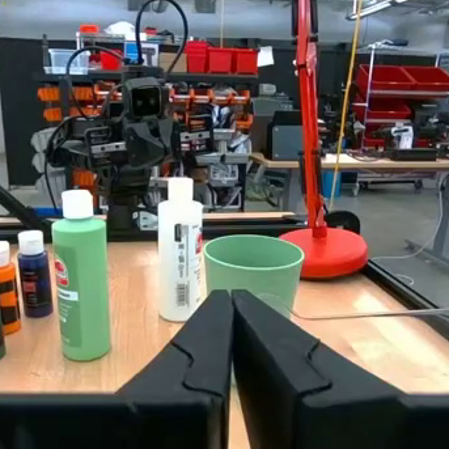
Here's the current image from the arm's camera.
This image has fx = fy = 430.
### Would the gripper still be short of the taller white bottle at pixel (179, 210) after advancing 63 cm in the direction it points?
No.

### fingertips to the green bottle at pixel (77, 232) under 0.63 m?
Yes.

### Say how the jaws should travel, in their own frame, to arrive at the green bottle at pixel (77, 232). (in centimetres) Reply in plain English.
In the end effector's own frame, reaching the green bottle at pixel (77, 232) takes a move of 10.8 cm left, 7.6 cm down and 25.7 cm forward.

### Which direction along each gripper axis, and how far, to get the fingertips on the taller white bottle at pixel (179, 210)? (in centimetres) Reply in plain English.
In the gripper's frame, the offset from the fingertips to the taller white bottle at pixel (179, 210) is 1.9 cm left, 8.0 cm down and 33.5 cm forward.

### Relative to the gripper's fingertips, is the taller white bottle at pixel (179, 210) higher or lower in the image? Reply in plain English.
In the image, the taller white bottle at pixel (179, 210) appears higher than the gripper's fingertips.

